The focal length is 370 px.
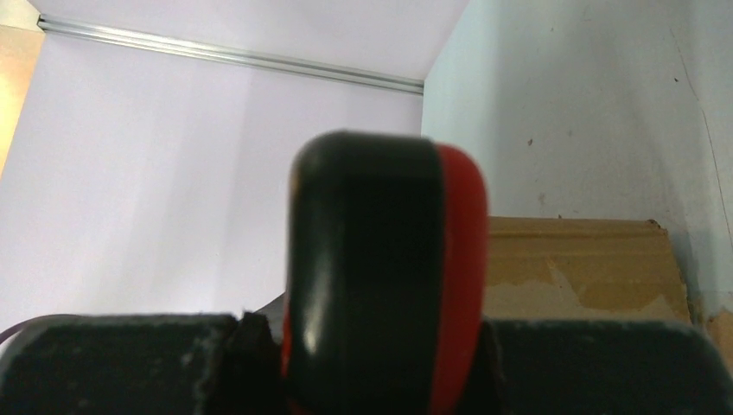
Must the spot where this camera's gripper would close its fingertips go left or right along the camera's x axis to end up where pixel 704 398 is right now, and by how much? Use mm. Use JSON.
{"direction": "right", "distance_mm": 28}

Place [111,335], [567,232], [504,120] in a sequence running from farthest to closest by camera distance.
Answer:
[504,120], [567,232], [111,335]

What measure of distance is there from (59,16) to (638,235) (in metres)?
1.18

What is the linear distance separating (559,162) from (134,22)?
965 mm

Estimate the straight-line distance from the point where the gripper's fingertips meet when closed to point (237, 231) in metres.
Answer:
0.79

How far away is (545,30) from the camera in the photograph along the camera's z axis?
0.42 m

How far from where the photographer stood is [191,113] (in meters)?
0.91

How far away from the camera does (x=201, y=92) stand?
3.027 feet

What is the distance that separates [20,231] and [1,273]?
0.306 ft

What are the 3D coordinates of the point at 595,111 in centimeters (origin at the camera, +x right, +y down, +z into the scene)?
(19.6, -8.3, 32.0)

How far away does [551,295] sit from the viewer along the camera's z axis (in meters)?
0.20

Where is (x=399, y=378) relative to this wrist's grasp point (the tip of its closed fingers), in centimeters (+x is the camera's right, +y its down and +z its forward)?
(0.5, 0.5, -10.0)

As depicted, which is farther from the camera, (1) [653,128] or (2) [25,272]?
(2) [25,272]

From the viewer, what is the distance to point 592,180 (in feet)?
1.03

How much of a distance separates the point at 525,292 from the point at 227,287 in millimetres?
784

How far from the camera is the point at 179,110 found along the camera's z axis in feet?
2.97

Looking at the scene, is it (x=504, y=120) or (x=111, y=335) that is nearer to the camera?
(x=111, y=335)

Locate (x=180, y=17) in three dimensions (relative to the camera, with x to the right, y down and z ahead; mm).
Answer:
(-426, -427, 827)

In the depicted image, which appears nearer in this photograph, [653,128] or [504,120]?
[653,128]

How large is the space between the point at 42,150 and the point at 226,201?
0.42m

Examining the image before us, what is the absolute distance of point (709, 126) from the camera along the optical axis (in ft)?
0.73

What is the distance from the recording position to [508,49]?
1.661ft

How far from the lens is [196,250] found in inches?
33.70

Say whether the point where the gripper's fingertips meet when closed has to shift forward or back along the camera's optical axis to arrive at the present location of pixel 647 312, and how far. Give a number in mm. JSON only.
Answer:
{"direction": "forward", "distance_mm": 59}

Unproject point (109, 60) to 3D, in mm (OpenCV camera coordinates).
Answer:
(-635, -359, 896)

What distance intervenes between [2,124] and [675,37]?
1.48 meters

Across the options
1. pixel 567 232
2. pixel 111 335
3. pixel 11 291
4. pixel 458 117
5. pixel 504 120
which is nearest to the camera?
pixel 111 335
